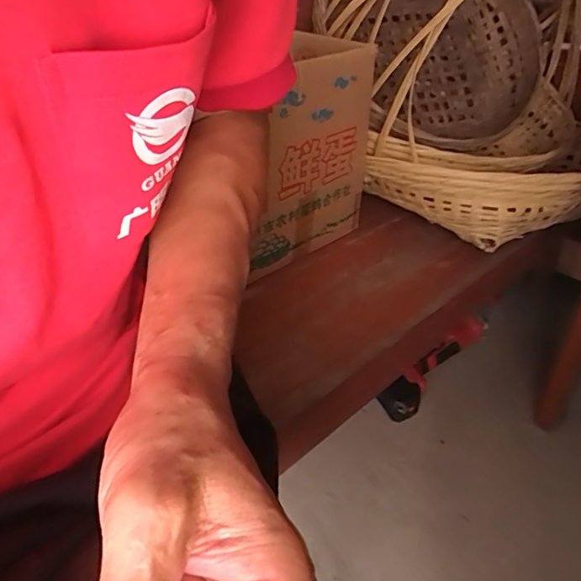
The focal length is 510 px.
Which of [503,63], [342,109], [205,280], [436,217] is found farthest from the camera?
[503,63]

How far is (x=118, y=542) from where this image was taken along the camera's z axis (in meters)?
0.16

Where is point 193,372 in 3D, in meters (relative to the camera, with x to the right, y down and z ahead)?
(-0.041, 0.034, 0.213)

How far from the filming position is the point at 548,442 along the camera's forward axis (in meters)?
1.02

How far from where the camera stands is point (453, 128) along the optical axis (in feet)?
3.67

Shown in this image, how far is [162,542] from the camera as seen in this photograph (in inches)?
6.38

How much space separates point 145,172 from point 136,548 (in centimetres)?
16.3

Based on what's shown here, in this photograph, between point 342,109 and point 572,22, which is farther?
point 572,22

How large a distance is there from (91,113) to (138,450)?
13.8 centimetres

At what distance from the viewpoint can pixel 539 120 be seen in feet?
3.49

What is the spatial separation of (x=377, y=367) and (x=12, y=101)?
1.916 ft

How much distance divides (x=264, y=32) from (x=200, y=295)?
0.16m

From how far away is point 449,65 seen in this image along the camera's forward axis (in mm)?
1126

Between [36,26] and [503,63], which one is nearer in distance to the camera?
[36,26]

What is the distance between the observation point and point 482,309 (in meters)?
1.14

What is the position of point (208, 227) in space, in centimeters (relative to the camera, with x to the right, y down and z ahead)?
(-4.9, -3.8, 29.4)

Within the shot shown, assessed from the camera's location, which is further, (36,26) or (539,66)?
(539,66)

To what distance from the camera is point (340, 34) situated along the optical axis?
2.792 ft

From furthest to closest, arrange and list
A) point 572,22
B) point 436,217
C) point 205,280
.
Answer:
point 572,22
point 436,217
point 205,280

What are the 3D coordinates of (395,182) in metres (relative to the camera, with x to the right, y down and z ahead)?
(0.181, -0.188, 0.867)

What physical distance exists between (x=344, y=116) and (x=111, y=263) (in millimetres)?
584

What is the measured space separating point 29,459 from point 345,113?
0.64 metres

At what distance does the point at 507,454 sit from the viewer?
102.6 cm
